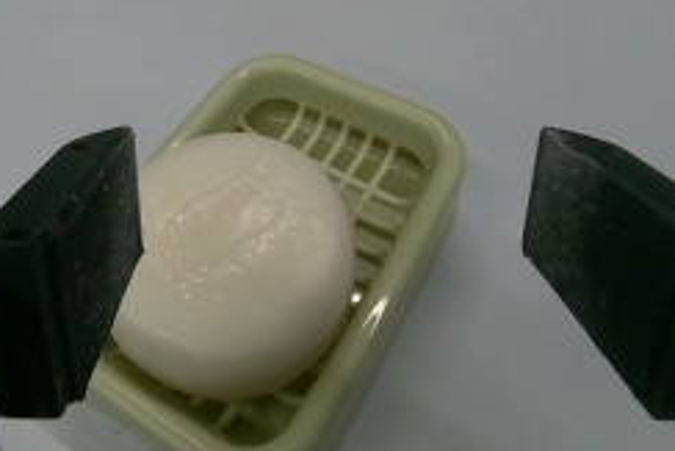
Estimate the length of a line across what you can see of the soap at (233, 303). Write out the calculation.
Actual span: about 6.6 cm
Edge pixels: (216, 400), (263, 136)
Apparent span = sqrt((263 - 216)^2 + (400 - 136)^2) = 268 px
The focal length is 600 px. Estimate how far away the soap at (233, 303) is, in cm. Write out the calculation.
Depth = focal length * actual span / apparent span = 600 * 6.6 / 268 = 14.8 cm
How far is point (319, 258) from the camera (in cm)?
14.2
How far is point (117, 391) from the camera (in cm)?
14.4
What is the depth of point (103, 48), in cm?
26.5
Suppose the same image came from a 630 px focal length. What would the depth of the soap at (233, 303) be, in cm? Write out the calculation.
Depth = focal length * actual span / apparent span = 630 * 6.6 / 268 = 15.5 cm
